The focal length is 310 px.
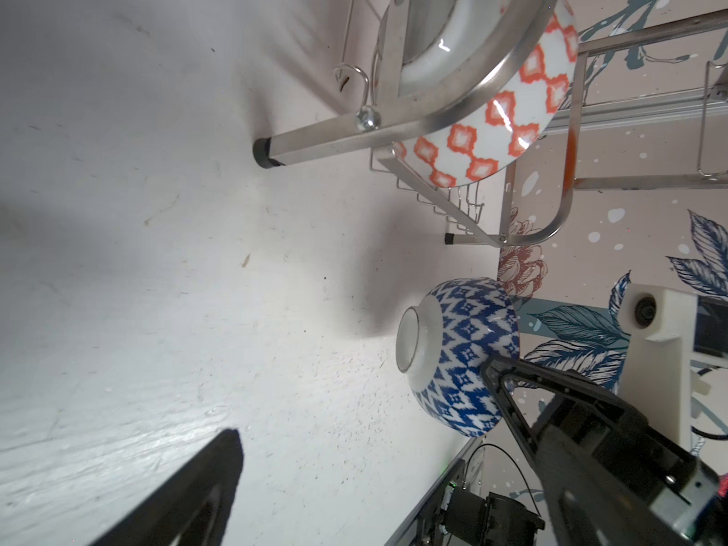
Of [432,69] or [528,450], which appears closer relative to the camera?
[432,69]

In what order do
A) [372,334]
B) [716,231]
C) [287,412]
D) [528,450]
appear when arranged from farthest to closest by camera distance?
[716,231] > [372,334] > [287,412] > [528,450]

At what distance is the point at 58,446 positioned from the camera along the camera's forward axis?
13.0 centimetres

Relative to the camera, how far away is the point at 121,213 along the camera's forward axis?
0.448 feet

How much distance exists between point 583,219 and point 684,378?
2.163 feet

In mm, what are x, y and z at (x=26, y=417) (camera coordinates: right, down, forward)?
(-121, 48, 122)

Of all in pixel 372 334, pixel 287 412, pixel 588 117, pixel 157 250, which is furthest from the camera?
pixel 588 117

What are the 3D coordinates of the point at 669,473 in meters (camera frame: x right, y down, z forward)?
(0.152, 0.093, 0.142)

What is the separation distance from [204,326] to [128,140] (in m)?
0.086

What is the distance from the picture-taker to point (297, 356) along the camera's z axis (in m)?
0.225

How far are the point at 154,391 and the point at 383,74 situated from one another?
177 mm

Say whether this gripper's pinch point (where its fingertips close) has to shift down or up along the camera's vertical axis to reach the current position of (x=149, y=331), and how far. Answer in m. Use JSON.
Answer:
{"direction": "up", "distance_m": 0.024}

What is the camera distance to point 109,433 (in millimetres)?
142

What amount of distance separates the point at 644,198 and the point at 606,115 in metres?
0.204

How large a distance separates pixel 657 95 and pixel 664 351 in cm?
75.1

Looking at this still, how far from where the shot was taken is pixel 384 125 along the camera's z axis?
12.8cm

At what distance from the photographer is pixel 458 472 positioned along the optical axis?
1.853 ft

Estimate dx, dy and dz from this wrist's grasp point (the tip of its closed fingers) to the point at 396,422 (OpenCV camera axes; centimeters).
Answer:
(3.3, 11.5, 26.8)

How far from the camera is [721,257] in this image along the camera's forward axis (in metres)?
0.543

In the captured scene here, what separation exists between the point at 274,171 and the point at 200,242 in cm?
6.0

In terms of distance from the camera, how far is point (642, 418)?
0.524ft

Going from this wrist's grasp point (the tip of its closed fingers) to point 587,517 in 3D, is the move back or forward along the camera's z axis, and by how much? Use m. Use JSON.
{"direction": "back", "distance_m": 0.023}

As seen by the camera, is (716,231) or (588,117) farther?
(588,117)

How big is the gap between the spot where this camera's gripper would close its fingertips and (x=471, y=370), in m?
0.115

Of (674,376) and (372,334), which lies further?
(372,334)

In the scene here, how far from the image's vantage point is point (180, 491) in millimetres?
74

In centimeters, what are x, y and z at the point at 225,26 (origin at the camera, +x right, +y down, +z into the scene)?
(-7.0, -11.8, 16.0)
